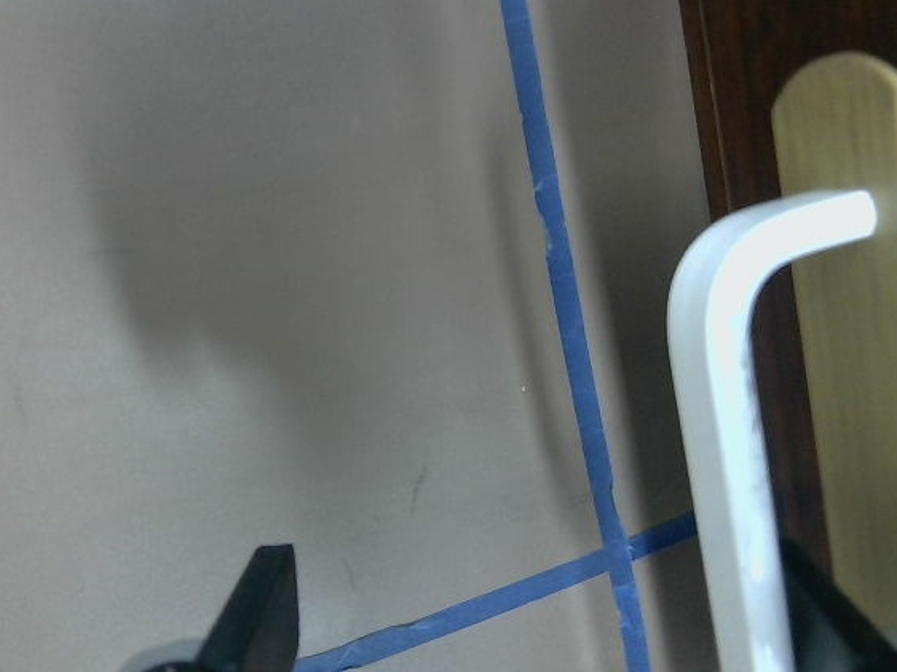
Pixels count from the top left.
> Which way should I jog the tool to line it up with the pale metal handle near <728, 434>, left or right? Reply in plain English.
Easy: right.
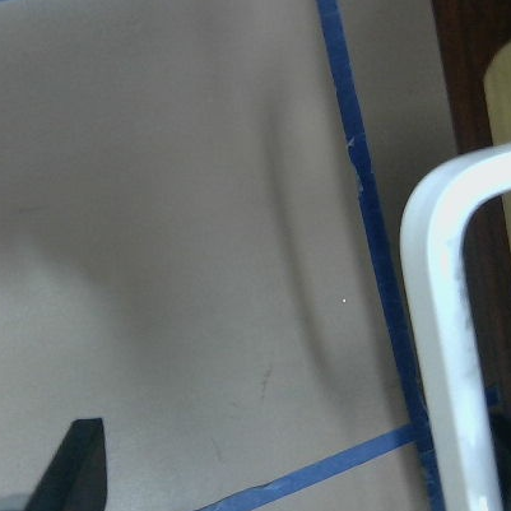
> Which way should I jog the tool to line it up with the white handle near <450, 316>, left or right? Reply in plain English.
Easy: right.
